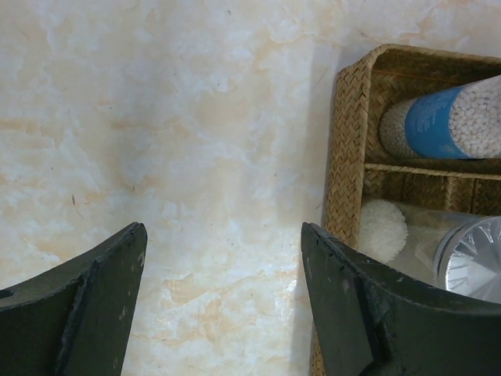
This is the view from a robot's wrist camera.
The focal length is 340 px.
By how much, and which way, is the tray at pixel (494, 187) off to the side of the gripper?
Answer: 27.2 cm right
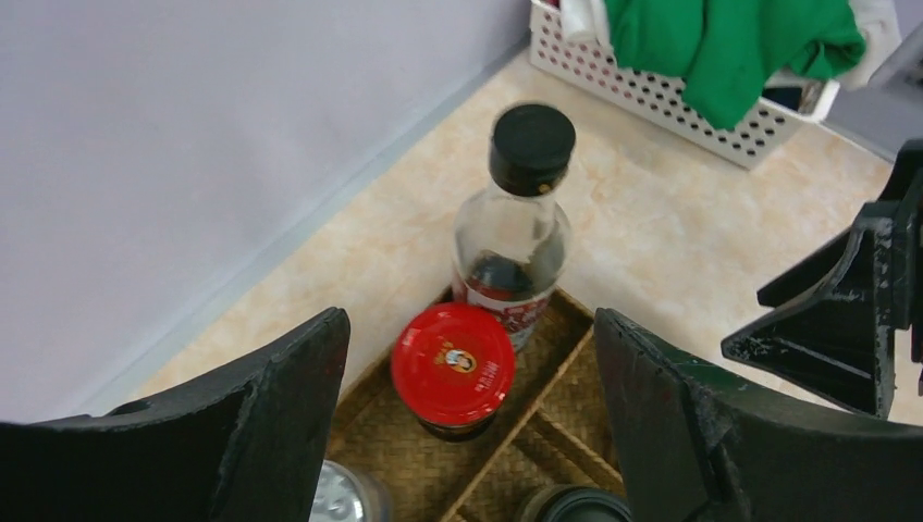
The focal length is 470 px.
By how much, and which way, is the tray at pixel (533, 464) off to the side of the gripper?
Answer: 4.9 cm right
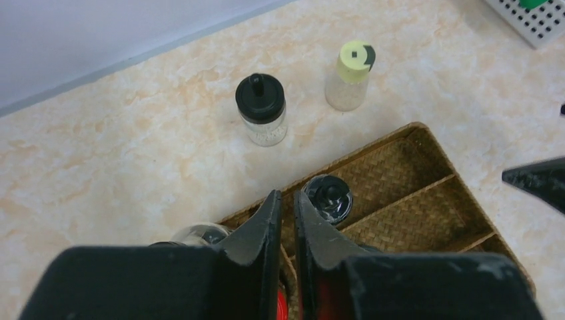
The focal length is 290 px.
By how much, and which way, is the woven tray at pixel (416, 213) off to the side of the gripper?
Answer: 19.0 cm right
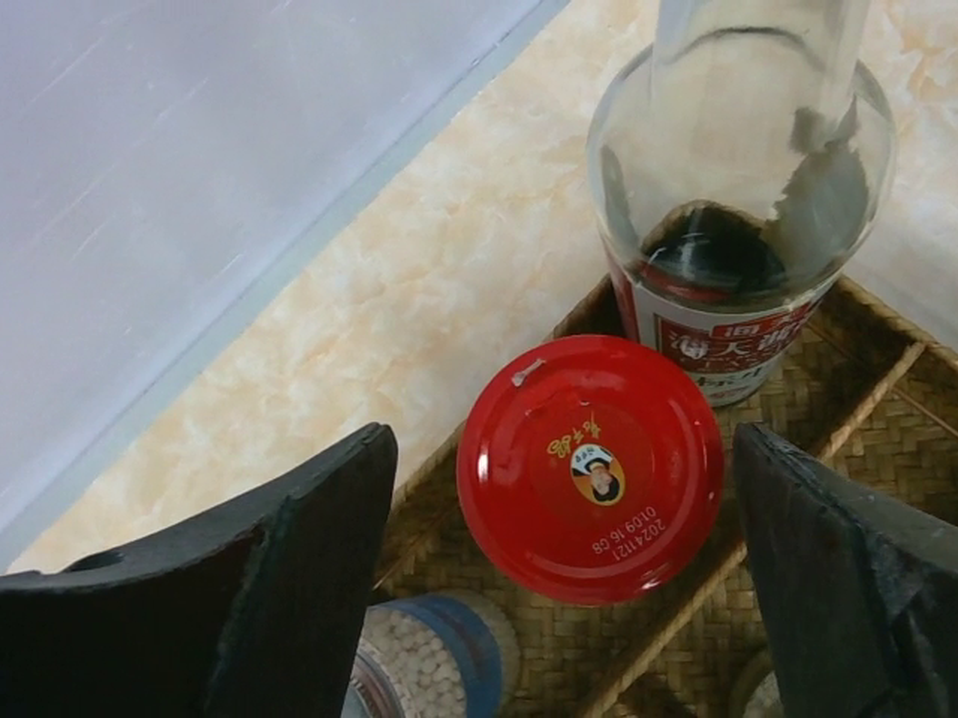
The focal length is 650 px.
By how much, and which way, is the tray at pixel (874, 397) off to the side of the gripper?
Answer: 10.8 cm right
